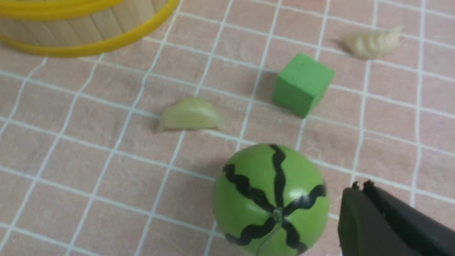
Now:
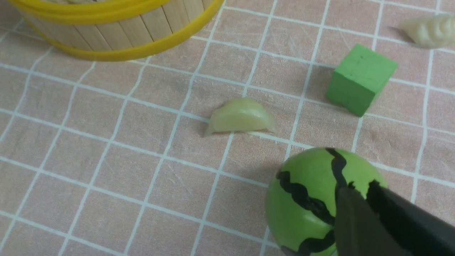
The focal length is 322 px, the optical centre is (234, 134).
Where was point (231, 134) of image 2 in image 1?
[183, 131]
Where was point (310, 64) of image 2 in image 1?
[259, 69]
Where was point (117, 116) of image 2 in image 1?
[67, 111]
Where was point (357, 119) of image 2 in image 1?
[300, 120]
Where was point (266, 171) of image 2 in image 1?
[216, 166]
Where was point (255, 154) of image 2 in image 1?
[205, 150]
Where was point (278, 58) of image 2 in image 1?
[230, 62]
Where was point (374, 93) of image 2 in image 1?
[312, 97]
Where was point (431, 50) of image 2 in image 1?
[368, 61]
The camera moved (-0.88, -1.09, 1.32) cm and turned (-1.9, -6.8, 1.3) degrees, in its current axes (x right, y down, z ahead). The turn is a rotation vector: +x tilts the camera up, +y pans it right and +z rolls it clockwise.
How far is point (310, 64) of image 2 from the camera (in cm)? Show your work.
Same point in image 1: (259, 69)
Lens distortion: small
With the camera's turn undone = (259, 69) rotated by (1.9, 6.8, -1.3) degrees = (297, 56)
Parallax in x = 297 - 310 = -13 px
Pixels from centre = 297 - 234 = 63 px
Depth = (focal length · move right - pixels from centre · move ahead) / parallax = (322 · (-0.88) - 63 · 1.32) / (-13) = (-283.36 - 83.16) / (-13) = -366.52 / (-13) = 28.2 cm
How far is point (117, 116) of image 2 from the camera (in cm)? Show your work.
Same point in image 1: (67, 111)
Lens distortion: small
With the camera's turn undone = (67, 111) rotated by (1.9, 6.8, -1.3) degrees = (112, 105)
Parallax in y = 105 - 116 = -11 px
Pixels from centre = 105 - 134 = -29 px
Depth = (focal length · move down - pixels from centre · move ahead) / parallax = (322 · (-1.09) - (-29) · 1.32) / (-11) = (-350.98 - (-38.28)) / (-11) = -312.7 / (-11) = 28.4 cm
